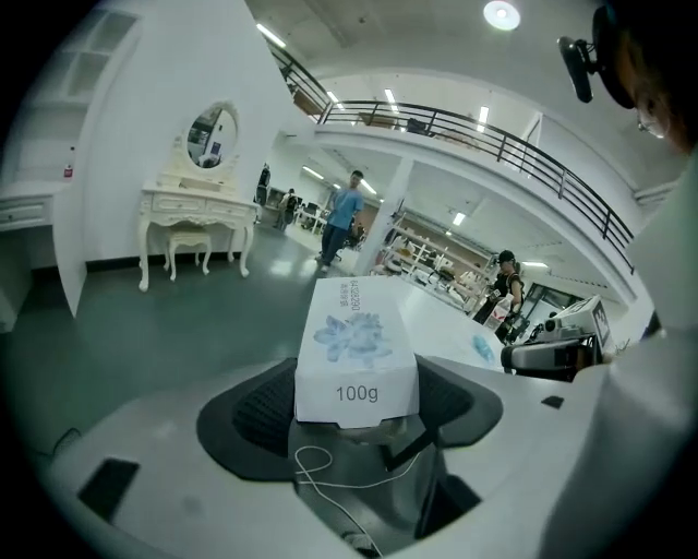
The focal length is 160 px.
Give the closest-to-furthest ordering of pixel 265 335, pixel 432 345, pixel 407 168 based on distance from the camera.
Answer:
pixel 432 345, pixel 265 335, pixel 407 168

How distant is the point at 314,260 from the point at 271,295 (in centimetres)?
165.7

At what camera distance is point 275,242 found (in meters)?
3.056

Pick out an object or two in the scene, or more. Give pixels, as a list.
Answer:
- white dressing table (192, 213)

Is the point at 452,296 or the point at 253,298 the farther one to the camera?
the point at 452,296

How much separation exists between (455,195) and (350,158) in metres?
2.964

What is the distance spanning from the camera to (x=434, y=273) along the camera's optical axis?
2.613 metres

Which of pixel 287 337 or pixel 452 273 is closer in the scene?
pixel 287 337

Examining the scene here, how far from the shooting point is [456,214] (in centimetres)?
360.7

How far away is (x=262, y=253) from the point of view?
2.313 meters

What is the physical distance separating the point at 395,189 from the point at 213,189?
8.344 ft

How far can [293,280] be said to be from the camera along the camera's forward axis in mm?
2004

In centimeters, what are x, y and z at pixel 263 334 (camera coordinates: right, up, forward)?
(-64.3, -39.7, 106.0)

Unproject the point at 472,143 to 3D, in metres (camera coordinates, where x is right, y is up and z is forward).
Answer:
(2.138, 2.435, 2.067)

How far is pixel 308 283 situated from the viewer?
81.87 inches

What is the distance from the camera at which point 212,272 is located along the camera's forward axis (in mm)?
1353

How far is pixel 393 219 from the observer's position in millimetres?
2736

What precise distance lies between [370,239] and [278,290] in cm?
181.6
